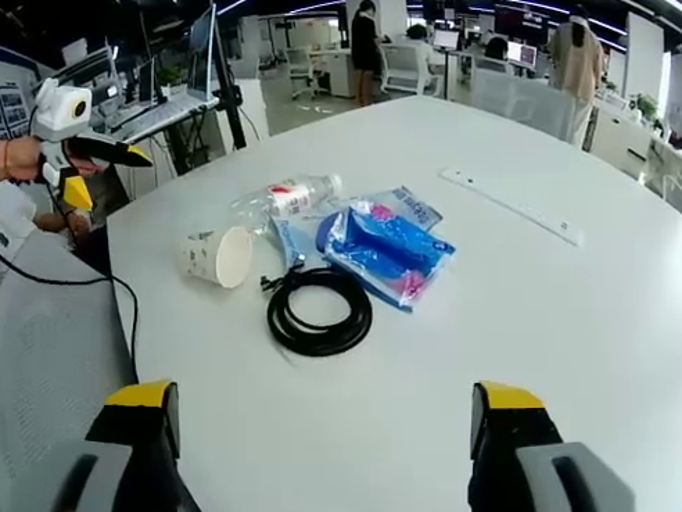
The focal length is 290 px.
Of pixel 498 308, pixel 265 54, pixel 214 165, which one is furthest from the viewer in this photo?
pixel 265 54

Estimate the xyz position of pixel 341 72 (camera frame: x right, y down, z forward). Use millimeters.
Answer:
(60, -2770, 3816)

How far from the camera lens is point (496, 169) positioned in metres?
0.535

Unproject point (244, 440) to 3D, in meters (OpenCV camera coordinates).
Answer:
(-0.080, 0.160, 0.206)

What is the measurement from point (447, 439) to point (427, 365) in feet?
0.247

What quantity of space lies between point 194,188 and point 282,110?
12.358ft

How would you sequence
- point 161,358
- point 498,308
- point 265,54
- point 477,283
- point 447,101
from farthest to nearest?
point 265,54 > point 447,101 > point 477,283 > point 498,308 > point 161,358

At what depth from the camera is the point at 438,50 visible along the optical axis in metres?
2.663

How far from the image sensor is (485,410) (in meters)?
0.083

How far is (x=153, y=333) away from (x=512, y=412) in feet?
1.167

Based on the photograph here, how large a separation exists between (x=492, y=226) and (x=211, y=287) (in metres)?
0.405

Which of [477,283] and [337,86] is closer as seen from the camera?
[477,283]

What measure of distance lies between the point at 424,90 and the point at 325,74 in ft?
7.465

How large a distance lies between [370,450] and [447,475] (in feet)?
0.228

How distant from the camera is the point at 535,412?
0.073 m

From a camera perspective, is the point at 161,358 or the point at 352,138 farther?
the point at 352,138

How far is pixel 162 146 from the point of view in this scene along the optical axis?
1546mm

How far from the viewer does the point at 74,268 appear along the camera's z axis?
0.971ft

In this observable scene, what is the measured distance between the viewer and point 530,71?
7.466 ft

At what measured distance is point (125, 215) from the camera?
504 mm

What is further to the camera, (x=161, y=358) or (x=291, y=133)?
(x=291, y=133)

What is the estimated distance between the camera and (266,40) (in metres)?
4.446

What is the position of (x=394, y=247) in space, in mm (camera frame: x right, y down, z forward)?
(60, -9, 328)
